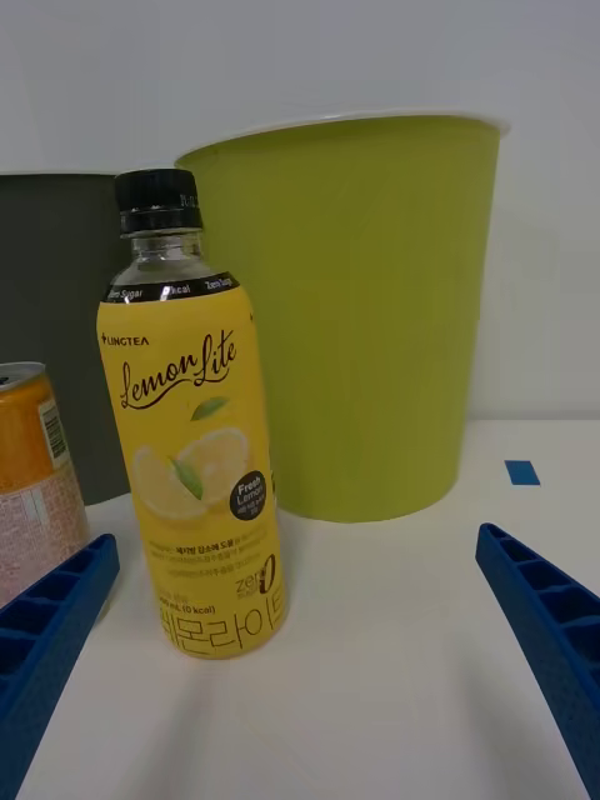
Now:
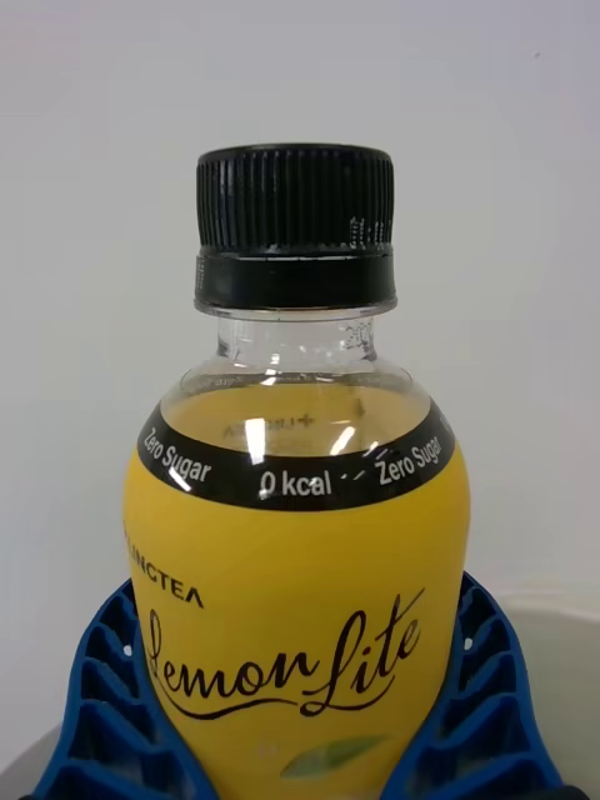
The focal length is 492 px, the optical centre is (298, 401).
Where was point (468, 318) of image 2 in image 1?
out of view
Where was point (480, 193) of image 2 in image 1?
out of view
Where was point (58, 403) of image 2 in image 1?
out of view
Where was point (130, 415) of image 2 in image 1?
out of view
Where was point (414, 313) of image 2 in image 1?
out of view
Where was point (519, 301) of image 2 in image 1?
out of view
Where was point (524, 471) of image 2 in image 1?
[433, 41]
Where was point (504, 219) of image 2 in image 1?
out of view
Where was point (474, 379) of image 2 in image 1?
out of view
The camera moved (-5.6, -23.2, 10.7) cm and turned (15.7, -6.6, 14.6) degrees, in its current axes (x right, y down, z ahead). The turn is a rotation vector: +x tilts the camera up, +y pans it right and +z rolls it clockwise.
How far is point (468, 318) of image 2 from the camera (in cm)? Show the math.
In image 1: out of view, so can't triangulate
Depth by eye ≈ 30.3 cm
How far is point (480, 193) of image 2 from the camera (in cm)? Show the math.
In image 1: out of view, so can't triangulate
Depth by eye ≈ 29.5 cm
